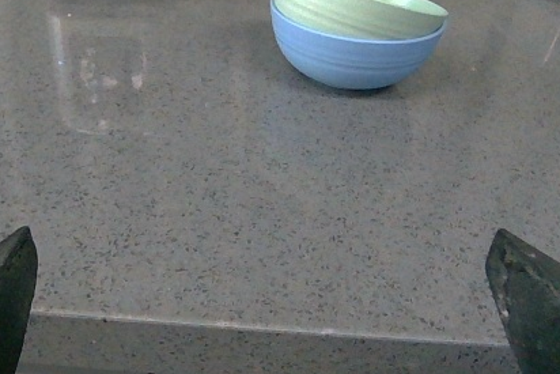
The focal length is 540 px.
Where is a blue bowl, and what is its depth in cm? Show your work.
Position in the image: (340, 61)
Opposite edges: (277, 40), (426, 58)
Span in pixels = √((426 − 277)² + (58 − 40)²) = 150 px
Physical span ≈ 11.1 cm
Depth = focal length × physical span / span in pixels = 540 × 11.1 / 150 = 40.0 cm
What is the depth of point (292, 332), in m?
0.236
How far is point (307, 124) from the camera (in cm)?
37.8
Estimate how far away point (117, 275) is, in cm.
25.8
